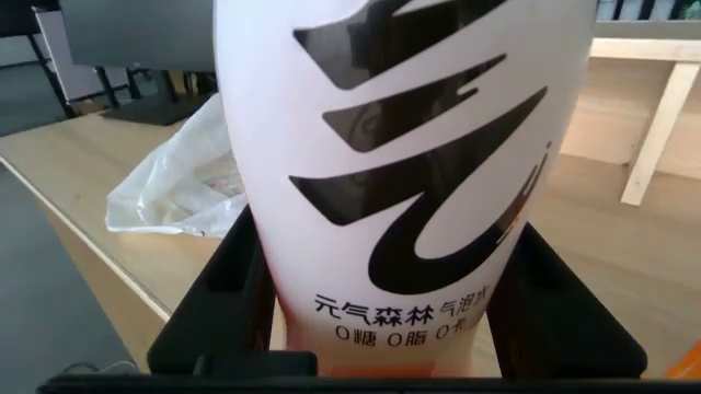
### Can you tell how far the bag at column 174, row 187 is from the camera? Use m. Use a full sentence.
The bag at column 174, row 187 is at a depth of 0.495 metres.

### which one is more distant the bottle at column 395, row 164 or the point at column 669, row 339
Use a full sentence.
Ranking the bottle at column 395, row 164 and the point at column 669, row 339 by depth, the farther comes out as the point at column 669, row 339.

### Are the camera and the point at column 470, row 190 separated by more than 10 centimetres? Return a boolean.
False

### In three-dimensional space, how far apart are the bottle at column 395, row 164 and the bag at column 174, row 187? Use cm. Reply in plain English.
Straight-line distance, the bottle at column 395, row 164 to the bag at column 174, row 187: 50.3 centimetres.

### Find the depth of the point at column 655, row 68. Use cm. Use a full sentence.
The distance from the camera to the point at column 655, row 68 is 41.4 centimetres.

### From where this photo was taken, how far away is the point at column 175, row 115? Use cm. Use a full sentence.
The point at column 175, row 115 appears at a camera distance of 82.0 centimetres.

